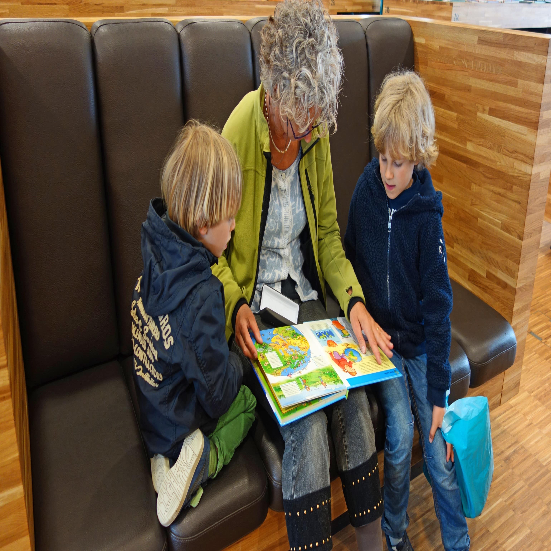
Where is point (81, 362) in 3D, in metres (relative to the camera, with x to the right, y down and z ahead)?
(-0.56, 0.25, 1.43)

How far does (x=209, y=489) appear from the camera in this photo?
1106 millimetres

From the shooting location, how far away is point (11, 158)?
3.98 feet

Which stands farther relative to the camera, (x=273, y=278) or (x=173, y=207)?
(x=273, y=278)

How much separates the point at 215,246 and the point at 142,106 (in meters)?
0.52

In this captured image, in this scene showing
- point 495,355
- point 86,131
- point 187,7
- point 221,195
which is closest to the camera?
point 221,195

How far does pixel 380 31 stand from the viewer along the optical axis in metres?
1.71

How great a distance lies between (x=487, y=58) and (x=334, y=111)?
635 mm

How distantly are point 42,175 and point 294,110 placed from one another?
655mm

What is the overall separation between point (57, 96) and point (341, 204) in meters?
0.97

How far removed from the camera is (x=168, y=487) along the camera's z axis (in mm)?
1032

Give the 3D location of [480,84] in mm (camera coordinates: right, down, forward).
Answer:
(674, -628, 1619)

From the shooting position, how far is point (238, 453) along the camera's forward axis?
1.18 metres

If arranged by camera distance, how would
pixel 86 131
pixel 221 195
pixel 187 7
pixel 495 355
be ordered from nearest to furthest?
pixel 221 195 → pixel 86 131 → pixel 495 355 → pixel 187 7

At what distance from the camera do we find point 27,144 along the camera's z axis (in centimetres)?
122

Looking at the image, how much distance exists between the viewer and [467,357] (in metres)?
1.50

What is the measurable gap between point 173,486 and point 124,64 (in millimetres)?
1050

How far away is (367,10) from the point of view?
250 centimetres

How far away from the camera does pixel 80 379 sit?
141 centimetres

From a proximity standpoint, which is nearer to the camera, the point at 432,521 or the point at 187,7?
the point at 432,521

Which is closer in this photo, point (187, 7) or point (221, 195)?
point (221, 195)

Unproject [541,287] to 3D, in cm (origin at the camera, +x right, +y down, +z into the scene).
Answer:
(136, 6, 253)

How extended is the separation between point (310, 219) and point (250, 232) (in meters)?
0.19
